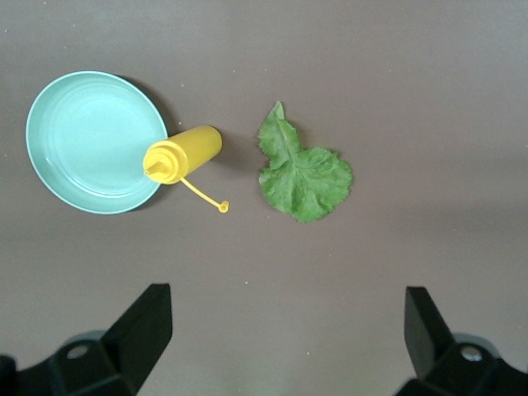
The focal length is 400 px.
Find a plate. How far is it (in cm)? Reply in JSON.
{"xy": [94, 125], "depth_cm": 55.5}
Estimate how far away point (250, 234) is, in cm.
58.6
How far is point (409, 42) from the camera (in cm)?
52.1
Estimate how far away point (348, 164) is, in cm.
55.7
